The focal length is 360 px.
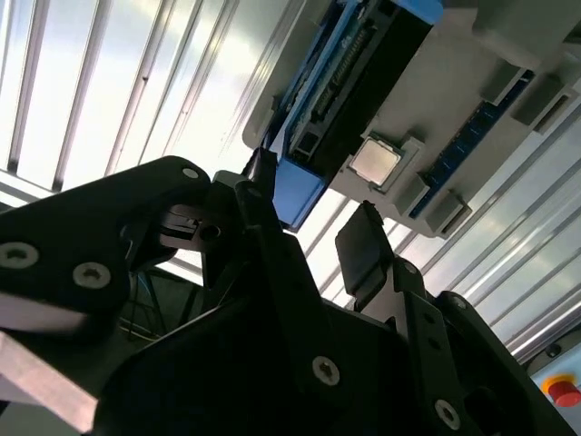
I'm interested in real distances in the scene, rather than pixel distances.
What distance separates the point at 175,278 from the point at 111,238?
1.380m

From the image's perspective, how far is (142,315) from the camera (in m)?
1.509

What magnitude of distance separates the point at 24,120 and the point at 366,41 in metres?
0.308

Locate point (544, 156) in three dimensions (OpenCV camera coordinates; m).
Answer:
(0.223, -0.052, 0.311)

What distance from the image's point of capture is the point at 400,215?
0.310 m

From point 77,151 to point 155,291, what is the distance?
1.184 metres

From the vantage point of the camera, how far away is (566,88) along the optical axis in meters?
0.254

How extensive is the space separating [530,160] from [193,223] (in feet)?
1.063

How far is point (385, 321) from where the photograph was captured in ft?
0.334

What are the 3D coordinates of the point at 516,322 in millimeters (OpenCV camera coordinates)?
(265, 124, 415)

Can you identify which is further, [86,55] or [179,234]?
[86,55]

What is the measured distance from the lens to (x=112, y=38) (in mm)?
270

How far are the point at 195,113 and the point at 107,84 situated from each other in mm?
72

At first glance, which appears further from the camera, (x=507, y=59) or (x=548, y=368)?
(x=548, y=368)

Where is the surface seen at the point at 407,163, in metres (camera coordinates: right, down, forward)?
(0.098, -0.044, 0.298)

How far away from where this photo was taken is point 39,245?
2.51 inches

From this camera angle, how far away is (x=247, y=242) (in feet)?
0.307

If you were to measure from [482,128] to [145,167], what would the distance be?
0.847 ft

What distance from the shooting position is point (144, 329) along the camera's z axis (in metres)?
1.553

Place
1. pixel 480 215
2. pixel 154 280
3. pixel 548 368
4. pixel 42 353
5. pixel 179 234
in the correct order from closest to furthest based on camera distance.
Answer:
pixel 42 353
pixel 179 234
pixel 480 215
pixel 548 368
pixel 154 280

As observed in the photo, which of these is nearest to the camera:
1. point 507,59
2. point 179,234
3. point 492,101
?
point 179,234

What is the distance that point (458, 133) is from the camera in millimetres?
291

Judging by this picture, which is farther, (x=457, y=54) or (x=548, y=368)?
(x=548, y=368)
